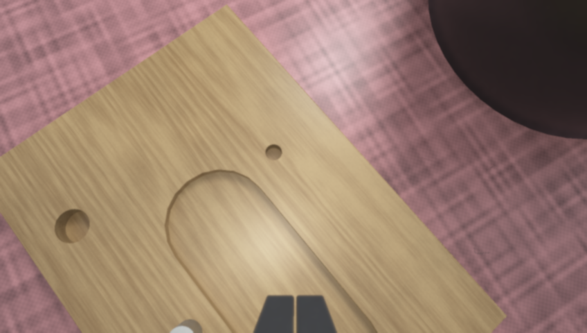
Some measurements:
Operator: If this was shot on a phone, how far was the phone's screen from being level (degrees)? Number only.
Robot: 13
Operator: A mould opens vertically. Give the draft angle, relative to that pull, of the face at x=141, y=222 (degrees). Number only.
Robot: 90
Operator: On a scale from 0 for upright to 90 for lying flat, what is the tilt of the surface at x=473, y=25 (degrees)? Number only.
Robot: 10
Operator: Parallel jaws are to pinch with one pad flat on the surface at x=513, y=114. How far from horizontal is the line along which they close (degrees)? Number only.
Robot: 17
